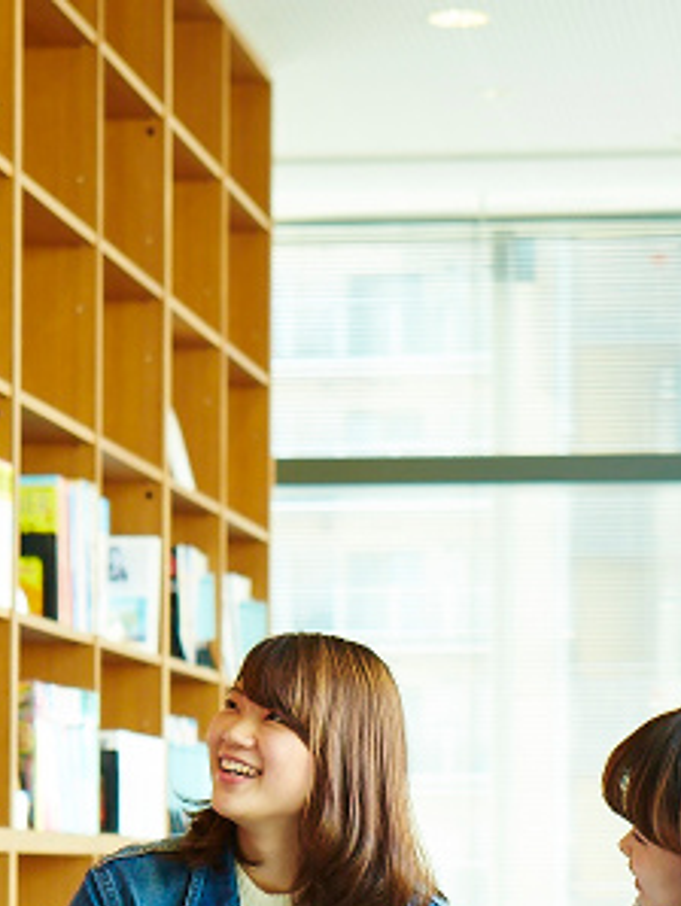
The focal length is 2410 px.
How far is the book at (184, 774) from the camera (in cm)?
604.7
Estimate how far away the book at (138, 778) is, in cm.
558.0
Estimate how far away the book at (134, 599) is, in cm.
560.9
